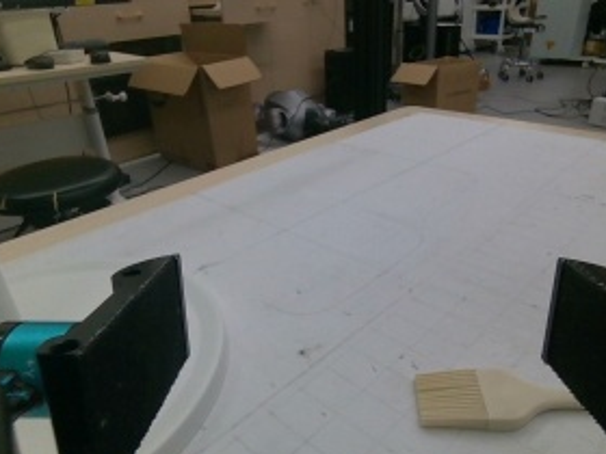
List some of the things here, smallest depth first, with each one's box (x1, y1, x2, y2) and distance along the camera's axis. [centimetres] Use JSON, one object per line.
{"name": "wooden pastry brush", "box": [413, 370, 582, 430], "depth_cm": 22.0}
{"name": "white pole", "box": [78, 80, 110, 160], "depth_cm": 180.3}
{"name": "cardboard box", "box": [130, 24, 262, 171], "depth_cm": 224.5}
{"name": "cardboard box", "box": [392, 56, 480, 112], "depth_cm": 295.3}
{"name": "office chair", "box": [498, 0, 545, 82], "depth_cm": 484.2}

